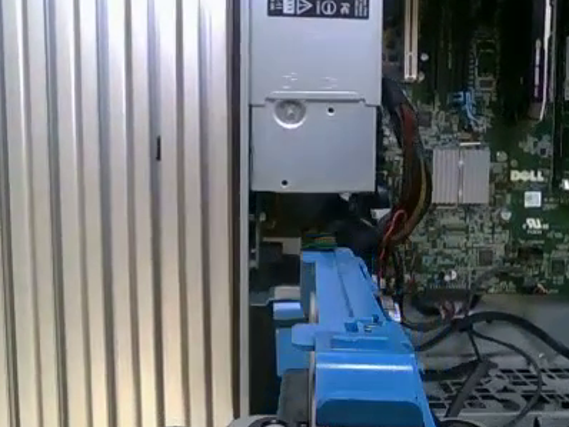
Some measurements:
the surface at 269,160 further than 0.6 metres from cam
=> no
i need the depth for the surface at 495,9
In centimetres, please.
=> 41.5 centimetres
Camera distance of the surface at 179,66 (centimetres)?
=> 44.4 centimetres
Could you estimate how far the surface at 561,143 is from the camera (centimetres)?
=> 41.7 centimetres
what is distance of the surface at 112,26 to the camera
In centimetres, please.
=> 44.2 centimetres
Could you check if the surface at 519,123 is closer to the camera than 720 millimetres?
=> yes
